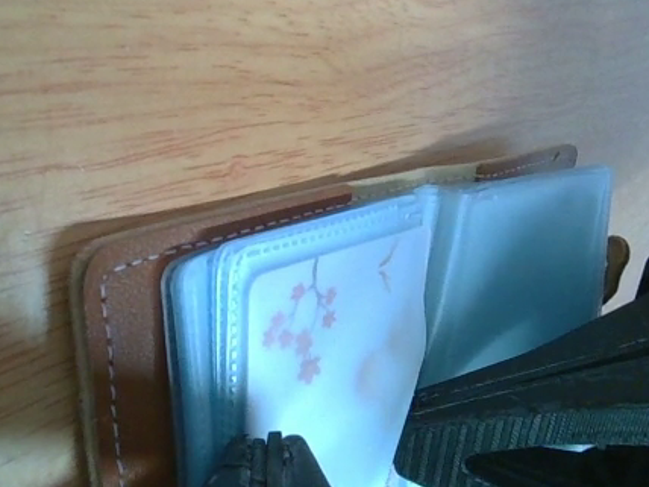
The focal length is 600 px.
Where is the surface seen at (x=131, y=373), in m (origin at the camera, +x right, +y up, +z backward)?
(-0.026, -0.018, -0.078)

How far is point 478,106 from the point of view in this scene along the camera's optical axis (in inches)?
6.04

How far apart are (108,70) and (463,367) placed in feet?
0.36

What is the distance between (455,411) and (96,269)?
0.293ft

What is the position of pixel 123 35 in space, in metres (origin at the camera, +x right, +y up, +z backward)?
(-0.025, 0.025, -0.071)

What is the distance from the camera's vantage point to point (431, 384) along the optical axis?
0.14 m

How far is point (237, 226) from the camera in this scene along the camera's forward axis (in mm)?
90

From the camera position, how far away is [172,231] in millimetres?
81

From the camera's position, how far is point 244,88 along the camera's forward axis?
0.291 feet

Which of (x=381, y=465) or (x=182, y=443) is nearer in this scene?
(x=182, y=443)

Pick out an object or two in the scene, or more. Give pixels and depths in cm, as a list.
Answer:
- card (334, 337): 10.8 cm

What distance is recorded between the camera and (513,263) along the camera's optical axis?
14.4cm

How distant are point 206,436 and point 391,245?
0.170 feet

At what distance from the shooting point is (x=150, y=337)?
0.08 m

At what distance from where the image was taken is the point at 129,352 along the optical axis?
7.7cm

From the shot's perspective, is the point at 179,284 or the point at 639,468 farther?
the point at 639,468

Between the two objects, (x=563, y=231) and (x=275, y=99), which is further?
(x=563, y=231)
